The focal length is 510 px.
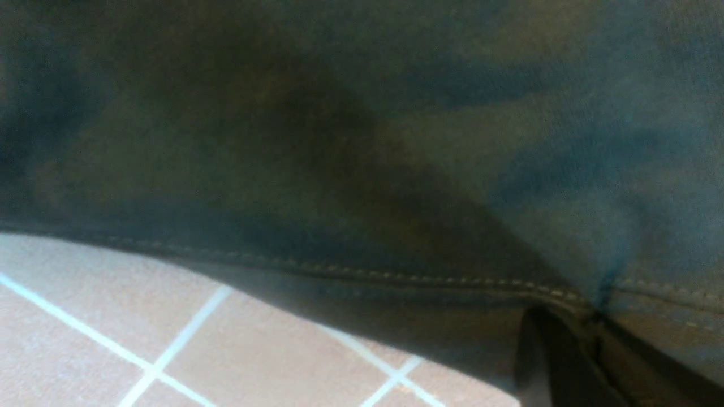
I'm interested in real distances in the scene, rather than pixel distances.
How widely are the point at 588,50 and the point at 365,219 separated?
0.187 feet

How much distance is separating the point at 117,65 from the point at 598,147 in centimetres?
10.3

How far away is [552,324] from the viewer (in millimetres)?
100

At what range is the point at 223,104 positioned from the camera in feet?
0.364

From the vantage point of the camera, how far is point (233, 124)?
0.368 ft

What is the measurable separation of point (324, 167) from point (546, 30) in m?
0.053

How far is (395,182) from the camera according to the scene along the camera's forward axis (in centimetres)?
11.3

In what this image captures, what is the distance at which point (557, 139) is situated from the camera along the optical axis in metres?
0.107

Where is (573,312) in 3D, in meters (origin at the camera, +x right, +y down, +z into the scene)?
(0.044, 0.022, 0.114)

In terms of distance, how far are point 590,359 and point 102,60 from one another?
0.114m

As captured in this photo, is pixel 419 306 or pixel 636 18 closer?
pixel 636 18

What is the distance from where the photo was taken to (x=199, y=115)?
0.366 feet

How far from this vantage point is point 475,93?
106 millimetres

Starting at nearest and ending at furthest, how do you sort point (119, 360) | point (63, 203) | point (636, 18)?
point (636, 18), point (63, 203), point (119, 360)

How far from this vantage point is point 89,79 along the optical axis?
4.35 inches

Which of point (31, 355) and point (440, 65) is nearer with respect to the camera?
point (440, 65)

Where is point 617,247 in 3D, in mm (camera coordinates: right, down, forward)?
(53, 8, 113)

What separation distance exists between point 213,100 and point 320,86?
2.3 centimetres

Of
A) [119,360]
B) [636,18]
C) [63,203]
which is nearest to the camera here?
[636,18]

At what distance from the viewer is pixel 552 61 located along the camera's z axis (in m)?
0.102

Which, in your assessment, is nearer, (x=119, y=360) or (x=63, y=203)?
(x=63, y=203)

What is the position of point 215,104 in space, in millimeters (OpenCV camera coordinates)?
(-34, -23, 111)
